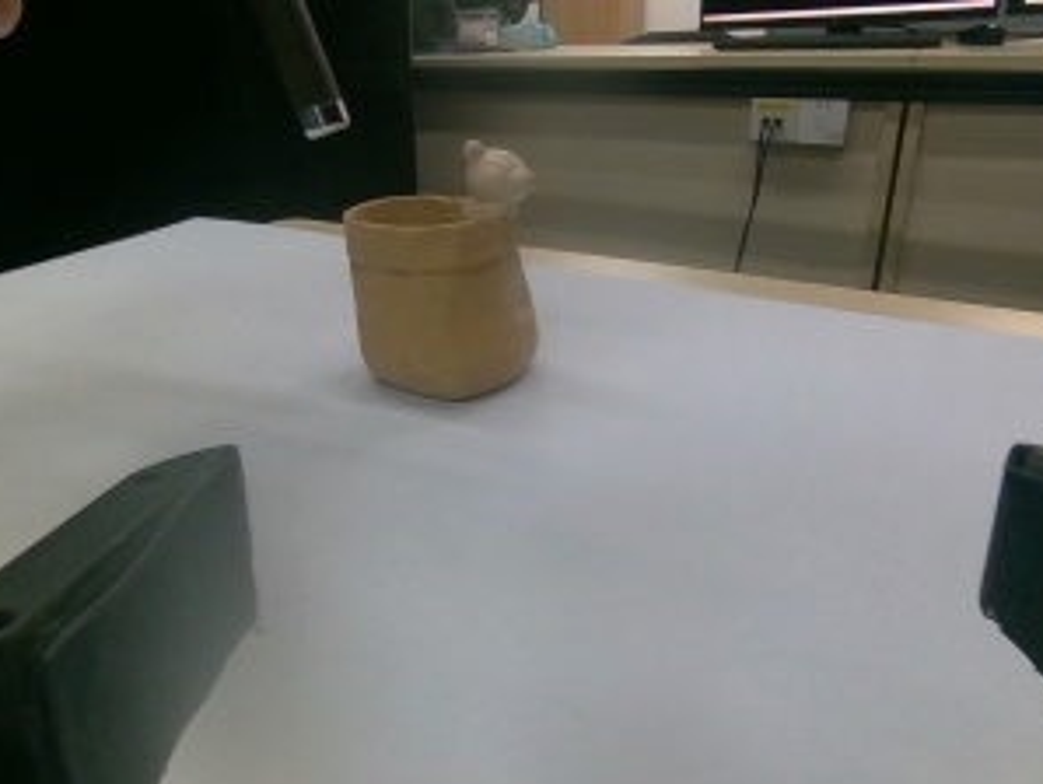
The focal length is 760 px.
> If I'm looking through this camera, how far away is the cup at (442, 306)? A rough figure will do. Tell me briefly.
About 321 millimeters.
> how wide would u say the cup at (442, 306) is
A rough figure will do. Tell me briefly.
About 75 millimeters.
